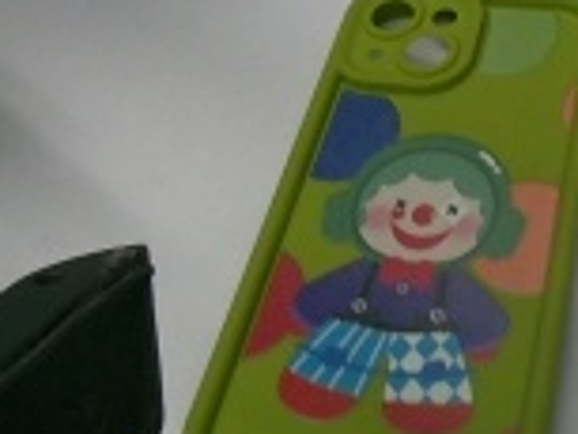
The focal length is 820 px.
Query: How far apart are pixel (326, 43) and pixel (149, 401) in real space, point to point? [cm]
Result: About 17.7cm.
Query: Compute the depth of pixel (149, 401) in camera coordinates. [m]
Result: About 0.092m.
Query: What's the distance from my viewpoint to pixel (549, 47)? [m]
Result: About 0.212m.
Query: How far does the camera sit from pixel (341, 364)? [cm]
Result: About 18.0cm.
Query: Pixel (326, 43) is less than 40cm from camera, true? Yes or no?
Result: Yes.
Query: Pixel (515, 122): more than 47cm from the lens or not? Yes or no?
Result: No.
